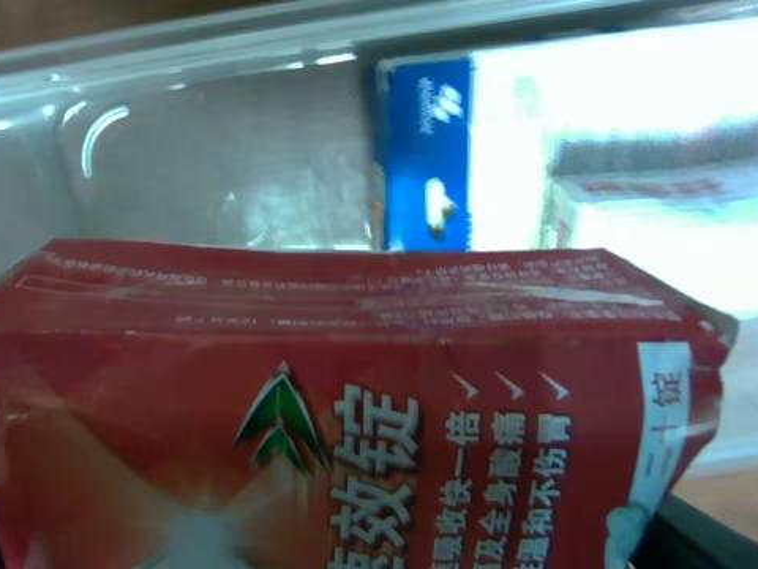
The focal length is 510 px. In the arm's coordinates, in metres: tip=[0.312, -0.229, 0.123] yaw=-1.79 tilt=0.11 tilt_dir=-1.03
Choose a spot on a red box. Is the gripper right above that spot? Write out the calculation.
Red box: at (250, 410)
Going straight down, the gripper lands at: (286, 250)
Gap right in the picture ≈ -0.007 m
Gap up in the picture ≈ 0.033 m (measured parallel to the ground, though from here the point appears below the landing spot)
Picture right, in the arm's axes = (cos(yaw), sin(yaw)) = (cos(-1.79), sin(-1.79)) = (-0.217, -0.976)
Picture up, in the arm's axes = (-sin(yaw), cos(yaw)) = (0.976, -0.217)
Move = gap right × picture right + gap up × picture up = -0.007 × (-0.217, -0.976) + 0.033 × (0.976, -0.217) = (0.034, 0.000) m
New position = tip + move = (0.312, -0.229) + (0.034, 0.000) = (0.346, -0.229) m
Length of the move = √(0.034² + 0.000²) = 0.034 m
Lined up (within 0.02 m)? 0.034 ≥ 0.02, so no
